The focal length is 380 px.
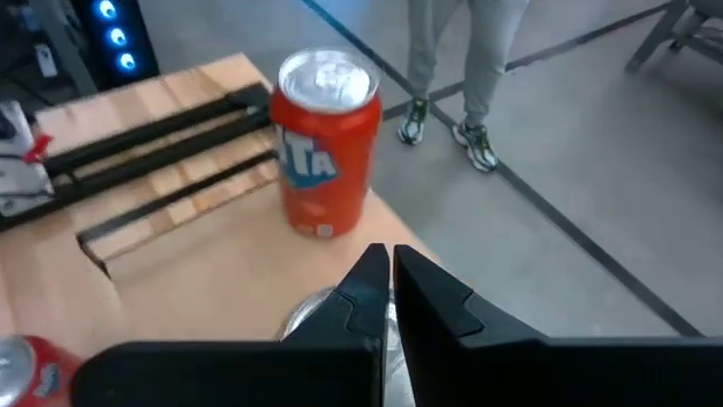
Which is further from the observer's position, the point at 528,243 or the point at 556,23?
the point at 556,23

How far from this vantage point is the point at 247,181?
0.489 meters

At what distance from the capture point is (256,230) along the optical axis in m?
0.284

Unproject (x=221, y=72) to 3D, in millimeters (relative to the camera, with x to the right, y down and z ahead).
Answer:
(-232, -217, 620)

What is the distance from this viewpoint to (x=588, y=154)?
1.846m

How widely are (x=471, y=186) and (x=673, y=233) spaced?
34.32 inches

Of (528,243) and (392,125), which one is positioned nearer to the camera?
(528,243)

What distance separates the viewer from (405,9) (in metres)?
2.538

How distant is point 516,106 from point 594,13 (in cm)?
148.7

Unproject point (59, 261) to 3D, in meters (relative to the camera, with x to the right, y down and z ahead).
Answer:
(-0.326, 0.062, 0.404)

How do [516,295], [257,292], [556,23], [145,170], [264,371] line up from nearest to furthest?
[264,371] → [257,292] → [145,170] → [516,295] → [556,23]

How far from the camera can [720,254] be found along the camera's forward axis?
60.89 inches

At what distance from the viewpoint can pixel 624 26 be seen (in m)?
2.713

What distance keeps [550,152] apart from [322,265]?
6.023ft

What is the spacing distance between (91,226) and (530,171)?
1711 millimetres

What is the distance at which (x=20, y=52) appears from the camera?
1.579m

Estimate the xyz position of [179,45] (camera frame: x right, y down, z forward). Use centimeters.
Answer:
(-100.4, -87.0, 205.7)

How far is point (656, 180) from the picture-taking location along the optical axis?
1.773 meters

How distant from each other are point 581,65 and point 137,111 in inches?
101.19

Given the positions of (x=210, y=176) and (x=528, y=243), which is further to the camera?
(x=528, y=243)

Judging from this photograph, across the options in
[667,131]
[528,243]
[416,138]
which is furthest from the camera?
[667,131]

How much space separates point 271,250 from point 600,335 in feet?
4.653

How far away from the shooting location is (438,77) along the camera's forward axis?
2119 mm
